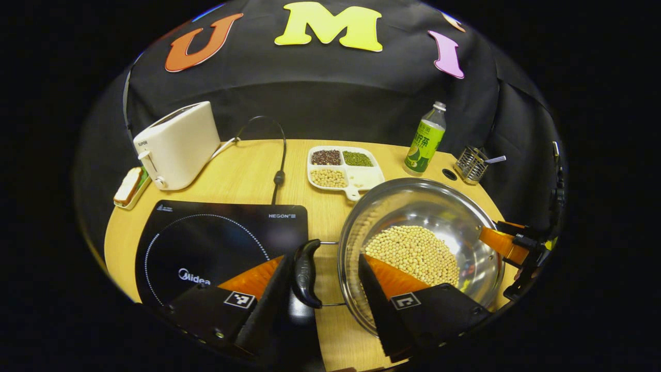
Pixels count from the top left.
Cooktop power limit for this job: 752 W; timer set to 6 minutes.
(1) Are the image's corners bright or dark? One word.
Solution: Dark
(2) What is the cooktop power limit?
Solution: 752 W
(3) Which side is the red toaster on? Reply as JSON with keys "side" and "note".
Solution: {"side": "left", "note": "The toaster is white, not red."}
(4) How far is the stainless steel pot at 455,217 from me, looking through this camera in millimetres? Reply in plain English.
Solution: That's 208 millimeters.
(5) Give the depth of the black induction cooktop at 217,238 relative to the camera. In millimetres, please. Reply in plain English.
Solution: Maybe 151 millimeters.
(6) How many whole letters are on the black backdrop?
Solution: There are three whole letters on the backdrop.
